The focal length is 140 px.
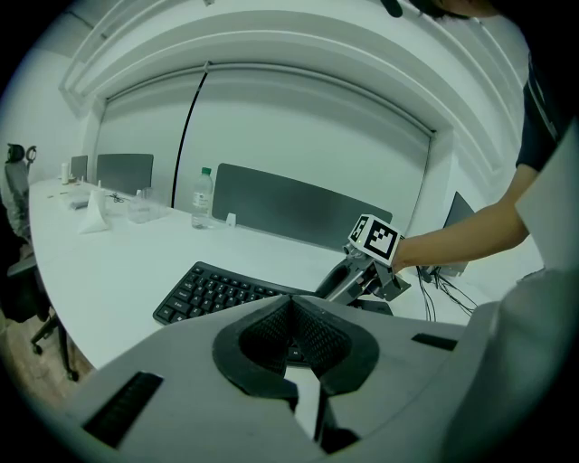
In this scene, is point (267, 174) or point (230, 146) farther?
point (230, 146)

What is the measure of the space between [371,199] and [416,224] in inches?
17.59

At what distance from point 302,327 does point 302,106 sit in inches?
41.54

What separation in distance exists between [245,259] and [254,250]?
6.6 centimetres

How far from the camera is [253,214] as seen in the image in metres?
0.557

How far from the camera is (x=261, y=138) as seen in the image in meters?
0.753

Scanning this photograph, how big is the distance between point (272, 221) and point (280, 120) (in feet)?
2.189

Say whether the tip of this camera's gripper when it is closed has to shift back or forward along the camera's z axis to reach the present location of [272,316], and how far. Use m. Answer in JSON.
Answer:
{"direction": "back", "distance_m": 0.028}

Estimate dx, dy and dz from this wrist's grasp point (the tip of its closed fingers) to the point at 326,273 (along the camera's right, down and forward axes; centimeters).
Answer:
(10.9, 8.5, 30.3)

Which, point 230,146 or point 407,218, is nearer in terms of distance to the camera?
point 230,146

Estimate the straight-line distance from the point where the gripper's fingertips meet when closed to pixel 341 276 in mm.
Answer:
199

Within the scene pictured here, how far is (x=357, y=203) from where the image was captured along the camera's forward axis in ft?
1.797

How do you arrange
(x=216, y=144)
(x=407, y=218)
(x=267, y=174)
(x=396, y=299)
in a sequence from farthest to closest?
(x=407, y=218), (x=216, y=144), (x=267, y=174), (x=396, y=299)

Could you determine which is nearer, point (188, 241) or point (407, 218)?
point (188, 241)

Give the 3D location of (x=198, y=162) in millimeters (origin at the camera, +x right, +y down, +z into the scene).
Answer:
(-628, -470, 787)

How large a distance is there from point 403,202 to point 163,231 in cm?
137.8

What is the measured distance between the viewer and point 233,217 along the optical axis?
55.0 centimetres

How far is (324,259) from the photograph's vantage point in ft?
1.675

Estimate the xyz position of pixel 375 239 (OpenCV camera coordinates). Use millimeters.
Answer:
(138, 15, 195)

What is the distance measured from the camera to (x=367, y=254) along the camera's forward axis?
7.71 inches

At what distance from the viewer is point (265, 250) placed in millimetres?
449

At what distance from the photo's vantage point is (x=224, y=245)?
40.6cm

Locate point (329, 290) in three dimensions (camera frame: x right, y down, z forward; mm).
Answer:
(85, 128, 266)

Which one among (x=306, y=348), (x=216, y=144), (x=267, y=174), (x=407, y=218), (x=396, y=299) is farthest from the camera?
(x=407, y=218)

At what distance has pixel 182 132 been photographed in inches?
28.30

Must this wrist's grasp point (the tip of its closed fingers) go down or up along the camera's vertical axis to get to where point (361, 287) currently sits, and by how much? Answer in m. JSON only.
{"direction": "down", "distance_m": 0.042}

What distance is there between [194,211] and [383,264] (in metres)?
0.551
